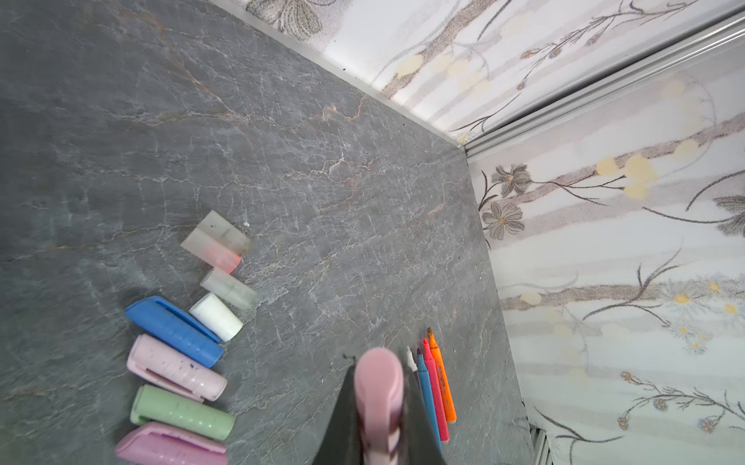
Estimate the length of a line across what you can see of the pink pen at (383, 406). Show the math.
Real span ≈ 1.3 cm
Opposite edges: (356, 406), (402, 406)
Apparent span = 402 - 356 = 46 px
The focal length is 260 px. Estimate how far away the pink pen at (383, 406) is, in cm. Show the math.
Distance = focal length · real span / apparent span = 260 · 1.3 / 46 = 7.3 cm
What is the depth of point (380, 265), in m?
0.325
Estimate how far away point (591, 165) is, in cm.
59.3
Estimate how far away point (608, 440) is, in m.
0.585
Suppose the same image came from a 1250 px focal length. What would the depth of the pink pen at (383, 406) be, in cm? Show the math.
Distance = focal length · real span / apparent span = 1250 · 1.3 / 46 = 35.3 cm
